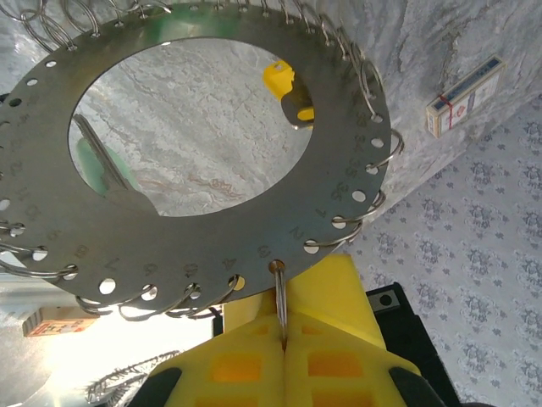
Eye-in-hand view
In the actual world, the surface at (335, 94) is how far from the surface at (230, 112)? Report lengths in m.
0.123 m
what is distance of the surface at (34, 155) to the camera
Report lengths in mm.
119 mm
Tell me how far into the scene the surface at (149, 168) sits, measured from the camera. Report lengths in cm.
23.8 cm
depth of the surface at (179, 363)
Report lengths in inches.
2.5 in
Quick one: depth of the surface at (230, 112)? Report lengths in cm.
23.5 cm
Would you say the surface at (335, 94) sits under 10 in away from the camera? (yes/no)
yes
